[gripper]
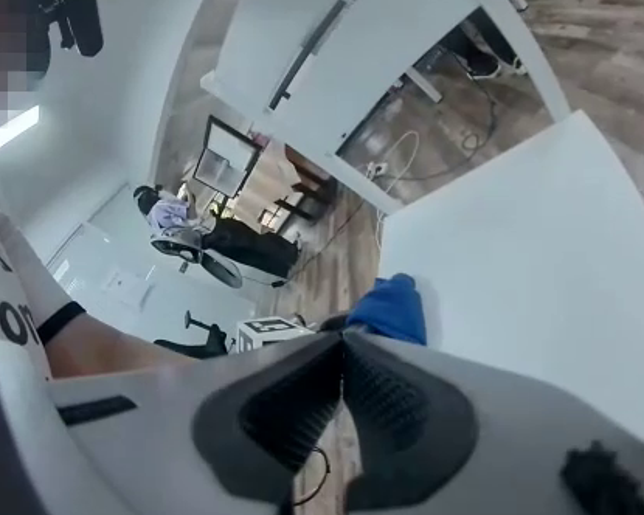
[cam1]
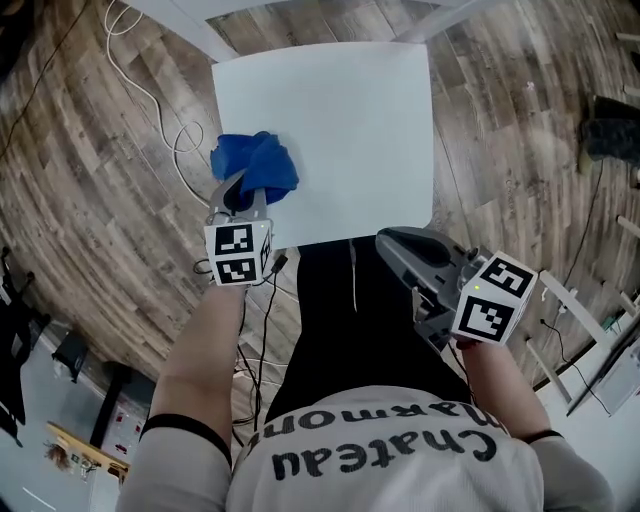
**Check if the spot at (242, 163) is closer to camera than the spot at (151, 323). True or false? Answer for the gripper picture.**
true

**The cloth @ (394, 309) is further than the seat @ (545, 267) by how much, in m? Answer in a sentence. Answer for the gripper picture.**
The gap is 0.12 metres.

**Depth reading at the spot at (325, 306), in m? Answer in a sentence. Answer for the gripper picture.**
It's roughly 1.47 metres from the lens.

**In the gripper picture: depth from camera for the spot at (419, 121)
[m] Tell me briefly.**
Estimated at 1.28 metres.

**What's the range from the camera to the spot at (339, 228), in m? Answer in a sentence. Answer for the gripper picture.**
It's roughly 1.73 metres from the lens.

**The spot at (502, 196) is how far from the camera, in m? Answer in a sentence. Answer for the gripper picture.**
The depth is 0.26 metres.

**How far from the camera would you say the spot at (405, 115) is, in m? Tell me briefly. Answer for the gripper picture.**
Roughly 1.48 metres from the viewpoint.

